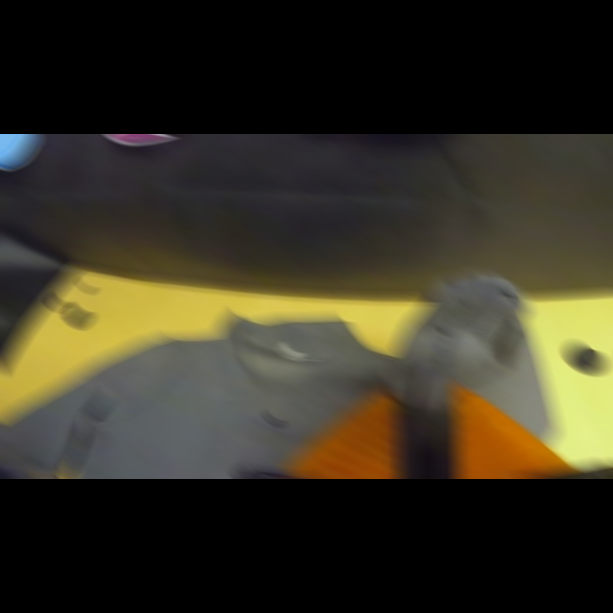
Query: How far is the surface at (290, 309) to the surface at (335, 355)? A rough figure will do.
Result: 5 in
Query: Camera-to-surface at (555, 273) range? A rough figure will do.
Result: 15 in
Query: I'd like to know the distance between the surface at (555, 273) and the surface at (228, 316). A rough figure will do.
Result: 19 in
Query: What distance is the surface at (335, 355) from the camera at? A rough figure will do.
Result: 17 in
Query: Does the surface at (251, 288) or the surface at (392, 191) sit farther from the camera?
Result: the surface at (251, 288)
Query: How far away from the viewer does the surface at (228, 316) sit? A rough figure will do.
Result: 21 in
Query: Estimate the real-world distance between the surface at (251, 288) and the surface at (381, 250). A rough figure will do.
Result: 10 in
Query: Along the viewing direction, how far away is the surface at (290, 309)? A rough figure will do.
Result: 21 in
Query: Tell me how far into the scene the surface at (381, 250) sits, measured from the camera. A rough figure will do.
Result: 15 in
